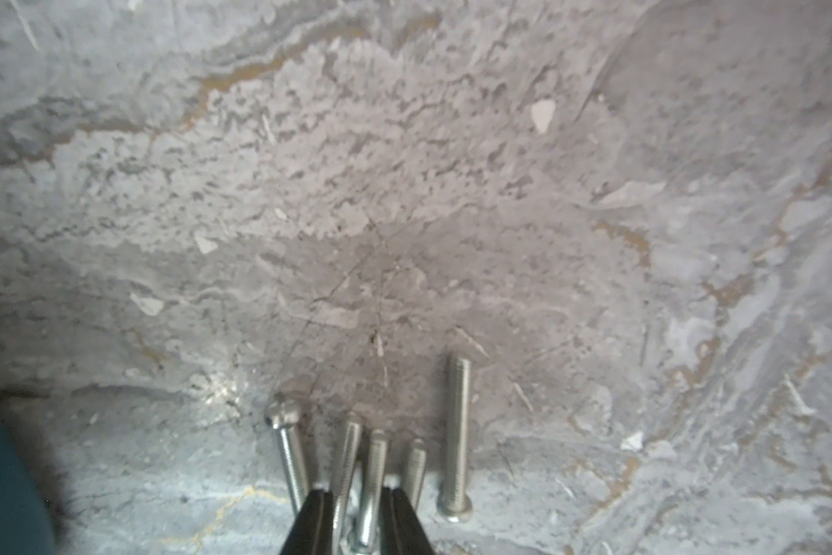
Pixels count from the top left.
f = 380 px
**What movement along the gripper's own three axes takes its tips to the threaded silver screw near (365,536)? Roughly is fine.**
0 cm to the right, 2 cm down and 1 cm forward

